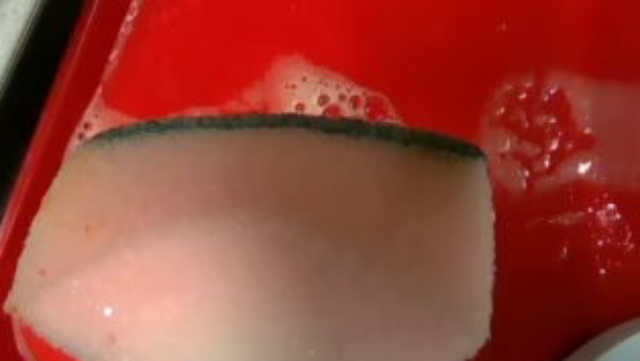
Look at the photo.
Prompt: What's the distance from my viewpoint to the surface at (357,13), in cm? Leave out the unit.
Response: 22.7

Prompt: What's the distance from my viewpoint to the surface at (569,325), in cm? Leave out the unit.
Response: 28.8

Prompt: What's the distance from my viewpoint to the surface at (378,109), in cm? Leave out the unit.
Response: 24.0

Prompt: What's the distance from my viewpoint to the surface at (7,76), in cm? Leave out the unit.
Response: 20.8

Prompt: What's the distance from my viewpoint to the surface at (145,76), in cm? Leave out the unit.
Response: 22.0

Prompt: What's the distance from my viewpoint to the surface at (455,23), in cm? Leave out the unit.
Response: 23.6

